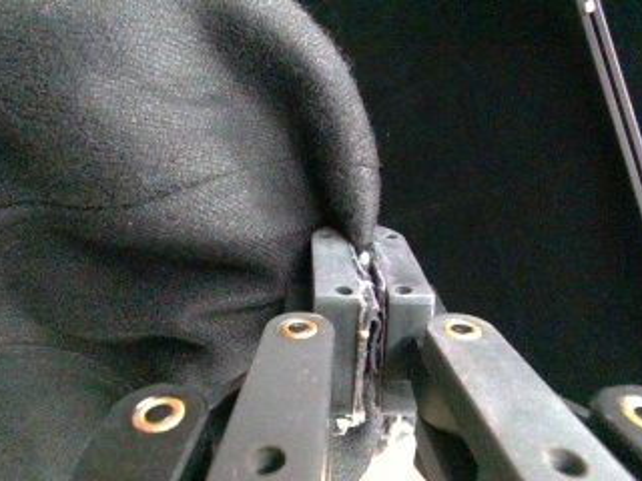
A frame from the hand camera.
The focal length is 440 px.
(1) From this vantage point, how far off is the spot at pixel [544, 213]?
Solution: 1.164 m
(2) Need to know the nearer one: the spot at pixel [474, 249] or the spot at pixel [560, 35].
Solution: the spot at pixel [560, 35]
(3) Give me the range from the camera to the spot at pixel [532, 215].
Solution: 1.181 m
